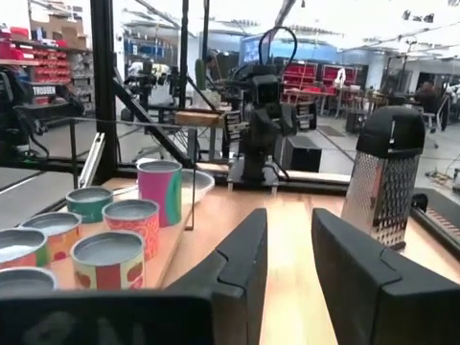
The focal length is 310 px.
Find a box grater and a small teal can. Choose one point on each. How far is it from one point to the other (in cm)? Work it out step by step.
Box grater: at (392, 137), depth ≈ 46.8 cm
Small teal can: at (87, 199), depth ≈ 46.5 cm
Difference across the image ≈ 47.1 cm
Depth difference = 46.8 - 46.5 = 0.3 cm
Distance = √(difference across the image² + depth difference²) = √(47.1² + 0.3²) = 47.1 cm
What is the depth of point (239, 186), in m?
0.760
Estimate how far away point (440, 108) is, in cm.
490.6
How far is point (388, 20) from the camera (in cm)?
458.7
